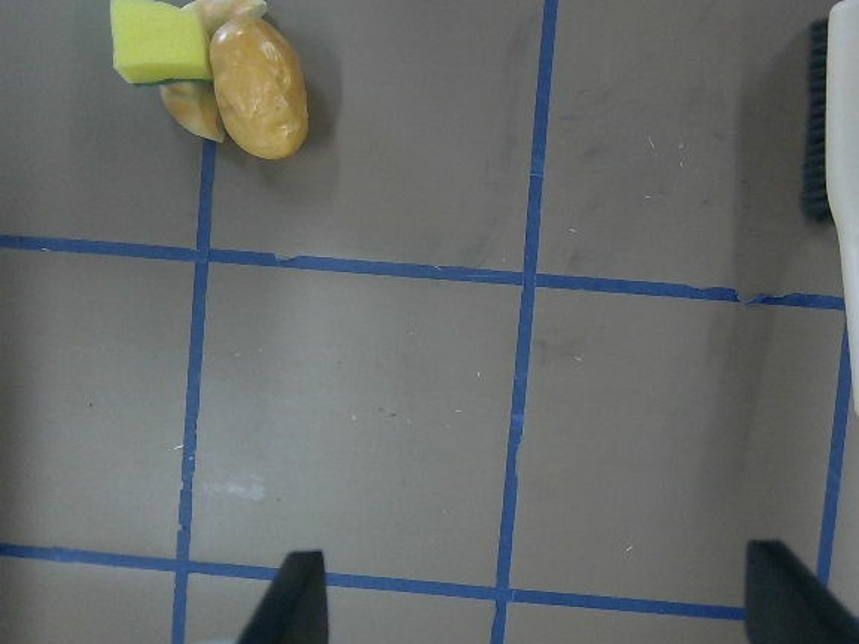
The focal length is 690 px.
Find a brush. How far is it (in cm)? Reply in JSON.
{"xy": [844, 161], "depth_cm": 44.8}
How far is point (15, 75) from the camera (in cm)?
51.2
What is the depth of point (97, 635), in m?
0.532
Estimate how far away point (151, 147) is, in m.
0.512
